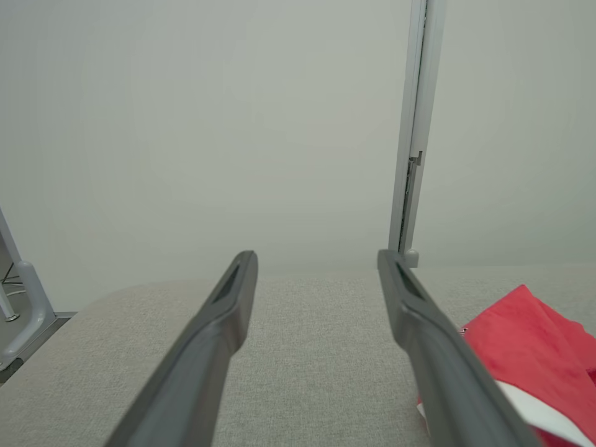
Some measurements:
Q1. Who's closer to the camera, the spot at 95,91 or the garment at 537,347? Reply in plain English.
A1. Measured from the camera, the closer of the spot at 95,91 and the garment at 537,347 is the garment at 537,347.

Q2. What's the range from the camera to the spot at 26,137 (inches)? Reply in plain English.
A2. The spot at 26,137 lies at roughly 26.9 in from the camera.

Q3. Estimate the real-world distance between the garment at 537,347 and the spot at 213,377. Give it in inches. Reply in plain English.
A3. The estimated distance from the spot at 213,377 to the garment at 537,347 is 9.2 in.

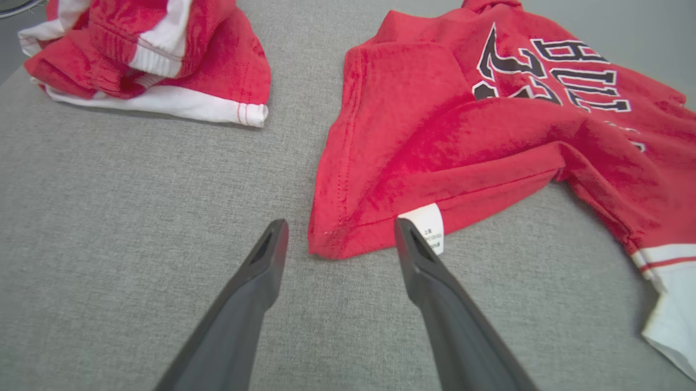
Q4. Who's closer to the camera, the spot at 287,331 or the white care label at 430,225? Reply in plain English.
A4. Measured from the camera, the closer of the spot at 287,331 and the white care label at 430,225 is the spot at 287,331.

Q5. What's the range from the camera to the spot at 151,354 (inches)? Reply in plain English.
A5. The spot at 151,354 lies at roughly 4.7 in from the camera.

Q6. Estimate the real-world distance between the spot at 606,244 and the white care label at 430,225. Give it in inches. Reply in plain English.
A6. The estimated distance from the white care label at 430,225 to the spot at 606,244 is 5.3 in.

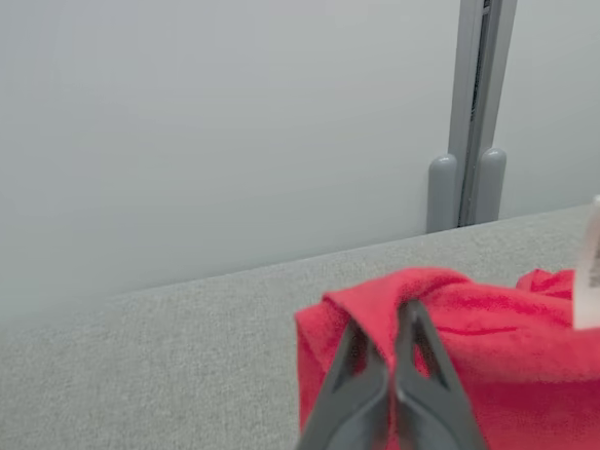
Q7. Who's closer to the camera, the spot at 204,334 or the spot at 285,95? Reply in plain English.
A7. Measured from the camera, the closer of the spot at 204,334 and the spot at 285,95 is the spot at 204,334.

Q8. What's the range from the camera to the spot at 528,198 (inches)? Reply in plain English.
A8. The spot at 528,198 lies at roughly 29.0 in from the camera.

Q9. Estimate the real-world distance between the spot at 570,4 and the spot at 140,157. Give it in inches. Reply in plain English.
A9. The estimated distance from the spot at 140,157 to the spot at 570,4 is 20.7 in.

